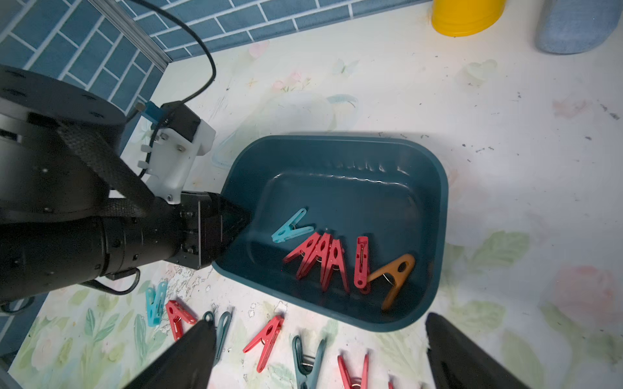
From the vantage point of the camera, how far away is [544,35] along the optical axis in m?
0.254

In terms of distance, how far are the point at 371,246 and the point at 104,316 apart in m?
0.447

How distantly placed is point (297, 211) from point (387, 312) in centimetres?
15.3

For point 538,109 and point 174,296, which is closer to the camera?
point 538,109

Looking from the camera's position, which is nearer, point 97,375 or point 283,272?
point 283,272

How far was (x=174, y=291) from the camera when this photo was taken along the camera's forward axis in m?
0.330

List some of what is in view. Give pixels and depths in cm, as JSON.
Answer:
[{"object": "table", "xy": [505, 100], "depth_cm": 26.5}, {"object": "box", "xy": [354, 202], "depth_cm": 28.0}]

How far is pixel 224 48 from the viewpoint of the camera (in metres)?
0.572

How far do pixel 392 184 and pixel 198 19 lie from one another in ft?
1.931

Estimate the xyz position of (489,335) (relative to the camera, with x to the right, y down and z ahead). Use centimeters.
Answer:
(15.7, 11.2, 19.5)

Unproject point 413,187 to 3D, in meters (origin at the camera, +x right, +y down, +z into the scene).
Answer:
(0.117, -0.015, 0.257)

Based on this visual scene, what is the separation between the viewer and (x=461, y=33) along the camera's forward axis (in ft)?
1.030

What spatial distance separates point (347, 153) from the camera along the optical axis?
0.263 meters

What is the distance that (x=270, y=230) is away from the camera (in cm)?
30.7

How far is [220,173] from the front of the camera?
0.390m

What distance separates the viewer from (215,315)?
0.963 feet

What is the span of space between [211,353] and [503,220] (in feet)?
0.896
